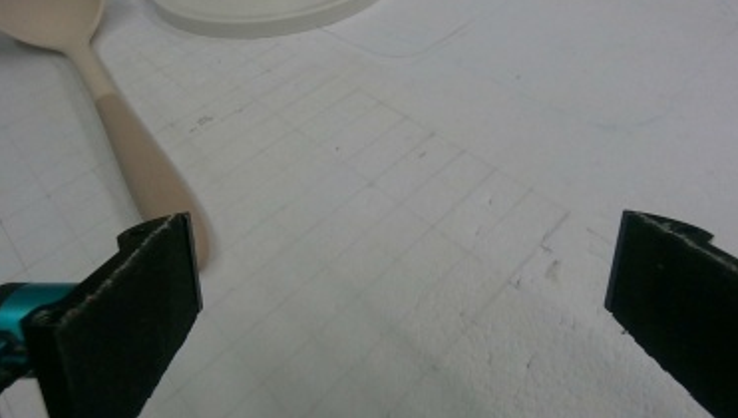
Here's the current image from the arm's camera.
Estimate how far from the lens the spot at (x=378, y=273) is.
about 7.1 in
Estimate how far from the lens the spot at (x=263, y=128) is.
about 9.5 in
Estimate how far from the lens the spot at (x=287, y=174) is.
about 8.6 in
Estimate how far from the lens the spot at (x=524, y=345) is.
about 6.2 in
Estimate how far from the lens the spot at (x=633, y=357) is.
about 6.0 in
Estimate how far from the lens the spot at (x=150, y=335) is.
about 2.9 in
